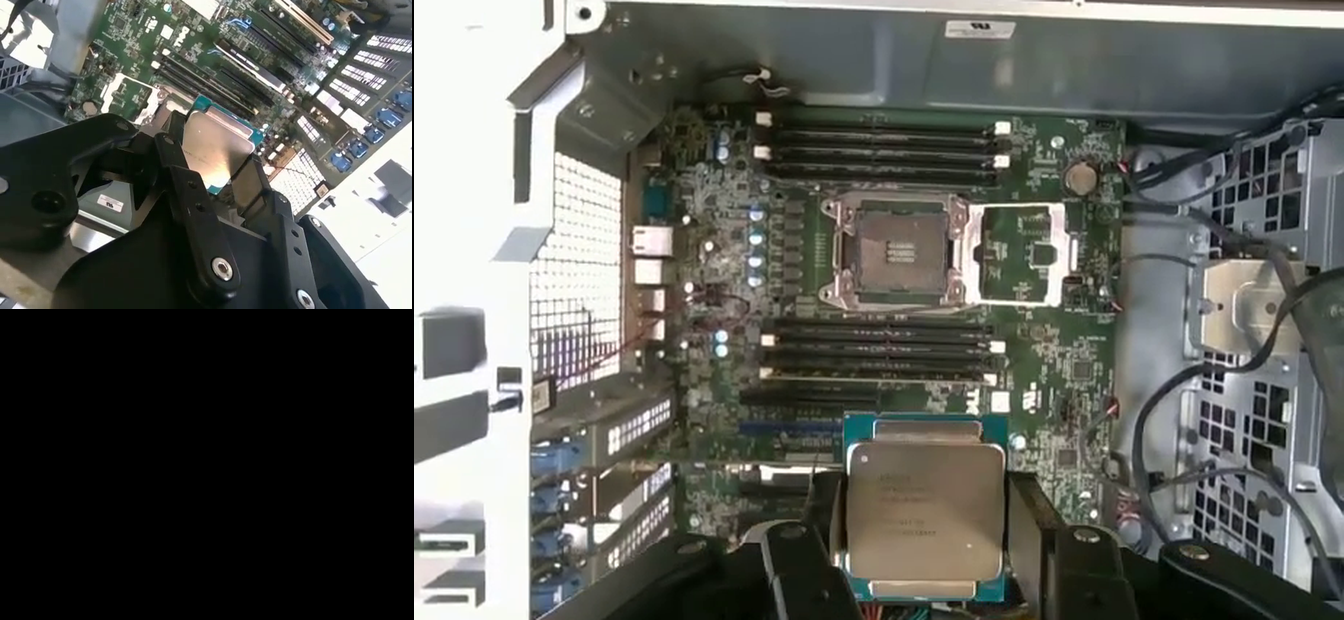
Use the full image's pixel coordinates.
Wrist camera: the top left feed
the cpu near 214,149 vs the point at 91,92 farther: point at 91,92
which nearer the point at 278,104 vs the point at 36,51: point at 36,51
more distant of the point at 107,211 / the point at 40,178: point at 107,211
measured depth of the point at 264,263 (m): 0.08
lens-to-point at 155,108 distance (m): 0.36
